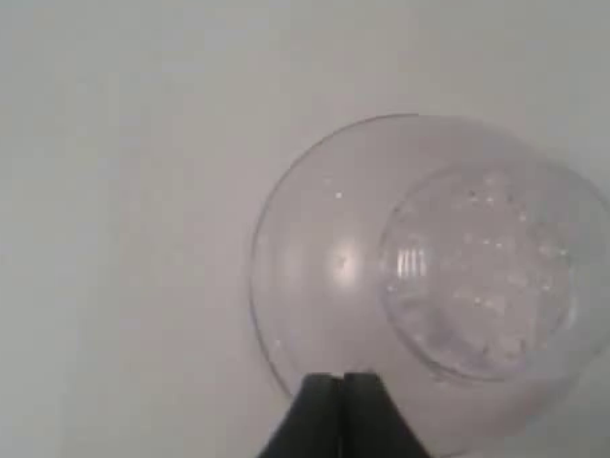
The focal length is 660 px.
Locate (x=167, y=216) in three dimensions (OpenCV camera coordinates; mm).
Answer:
(-36, -3, 175)

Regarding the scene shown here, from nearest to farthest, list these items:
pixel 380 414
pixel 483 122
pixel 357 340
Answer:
pixel 380 414, pixel 357 340, pixel 483 122

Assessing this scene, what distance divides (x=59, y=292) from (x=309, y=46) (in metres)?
0.10

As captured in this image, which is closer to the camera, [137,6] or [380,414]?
[380,414]

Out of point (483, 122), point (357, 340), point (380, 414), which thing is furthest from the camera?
point (483, 122)

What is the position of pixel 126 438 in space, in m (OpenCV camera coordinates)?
(-0.044, 0.052, 0.165)

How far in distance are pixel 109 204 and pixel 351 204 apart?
6.3 cm

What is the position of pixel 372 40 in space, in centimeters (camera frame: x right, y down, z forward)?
(2.0, -5.5, 19.2)

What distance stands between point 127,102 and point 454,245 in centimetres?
9.4

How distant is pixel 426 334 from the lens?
16.7cm

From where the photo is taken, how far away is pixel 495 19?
20.1 cm

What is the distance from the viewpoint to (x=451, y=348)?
6.61 inches

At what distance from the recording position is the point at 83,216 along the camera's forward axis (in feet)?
0.56

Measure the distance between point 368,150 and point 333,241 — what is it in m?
0.03

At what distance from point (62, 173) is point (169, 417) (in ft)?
0.22

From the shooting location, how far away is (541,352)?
0.18m

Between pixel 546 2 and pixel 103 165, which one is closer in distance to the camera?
pixel 103 165

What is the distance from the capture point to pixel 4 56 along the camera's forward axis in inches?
6.83

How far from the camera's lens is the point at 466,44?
19.7 cm

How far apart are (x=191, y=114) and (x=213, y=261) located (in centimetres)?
4.0

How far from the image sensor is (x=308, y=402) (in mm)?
102

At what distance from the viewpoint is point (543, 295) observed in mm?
177
